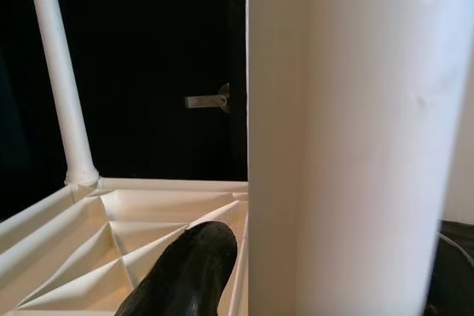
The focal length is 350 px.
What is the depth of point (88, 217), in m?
0.468
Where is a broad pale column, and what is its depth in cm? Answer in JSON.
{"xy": [339, 192], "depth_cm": 5.5}
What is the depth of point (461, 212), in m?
0.546
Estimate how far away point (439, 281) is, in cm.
6.3
